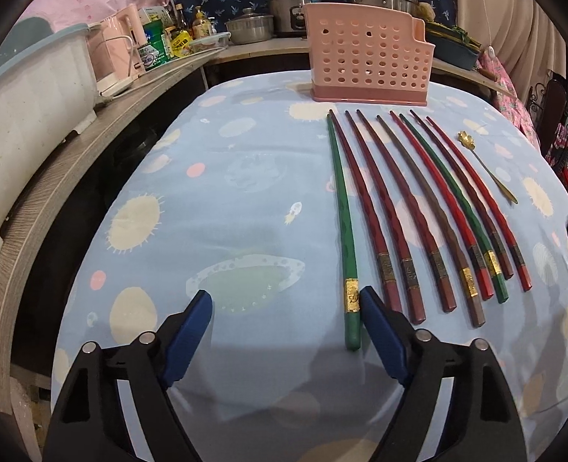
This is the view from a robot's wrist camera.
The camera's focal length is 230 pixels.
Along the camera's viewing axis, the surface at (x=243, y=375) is 10 cm out.
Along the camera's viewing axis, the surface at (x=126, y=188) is 21 cm out.
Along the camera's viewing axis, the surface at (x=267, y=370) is 10 cm out.
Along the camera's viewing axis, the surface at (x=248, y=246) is 15 cm out.
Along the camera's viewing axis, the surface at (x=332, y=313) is 11 cm out.
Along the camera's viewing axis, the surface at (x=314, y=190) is 17 cm out.
